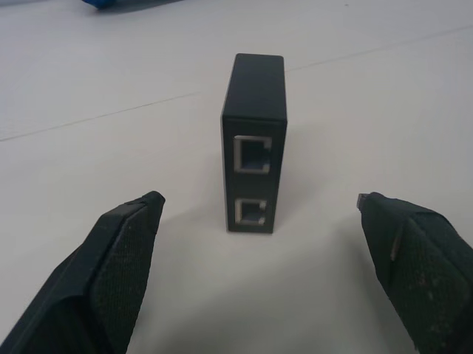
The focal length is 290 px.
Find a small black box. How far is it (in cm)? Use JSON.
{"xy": [254, 96], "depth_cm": 9.2}
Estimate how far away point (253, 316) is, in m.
0.096
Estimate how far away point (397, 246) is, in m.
0.072
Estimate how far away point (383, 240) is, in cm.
8.0
